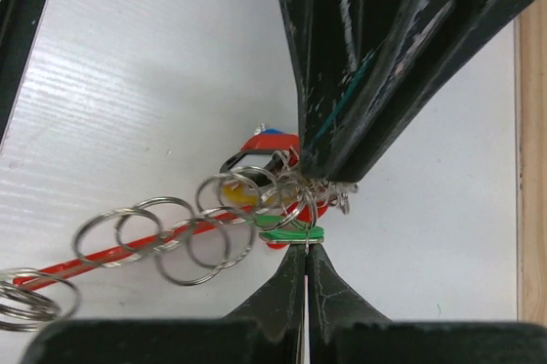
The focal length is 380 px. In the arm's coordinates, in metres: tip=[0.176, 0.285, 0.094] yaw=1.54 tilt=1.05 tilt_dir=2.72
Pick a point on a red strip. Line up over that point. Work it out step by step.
Red strip: pixel (117, 250)
Where the gripper would land: (228, 242)
Offset right in the image ≈ -0.057 m
Offset up in the image ≈ -0.003 m
Image right, in the arm's axes = (cos(yaw), sin(yaw)) = (cos(1.54), sin(1.54)) = (0.031, 1.000)
Image up, in the arm's axes = (-sin(yaw), cos(yaw)) = (-1.000, 0.031)
Move = offset right × image right + offset up × image up = -0.057 × (0.031, 1.000) + (-0.003) × (-1.000, 0.031) = (0.001, -0.057) m
New position = tip + move = (0.176, 0.285) + (0.001, -0.057) = (0.177, 0.228) m
Distance to move = √(0.001² + (-0.057)²) = 0.057 m
Already lined up (within 0.02 m)? 0.057 ≥ 0.02, so no
